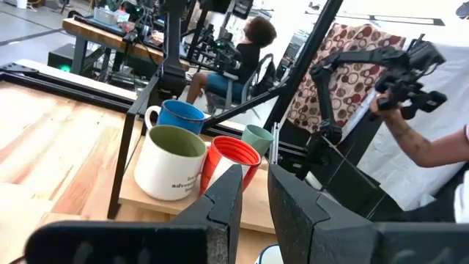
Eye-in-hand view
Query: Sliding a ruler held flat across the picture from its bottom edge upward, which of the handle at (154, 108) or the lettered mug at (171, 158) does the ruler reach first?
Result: The lettered mug
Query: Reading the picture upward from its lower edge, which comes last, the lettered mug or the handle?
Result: The handle
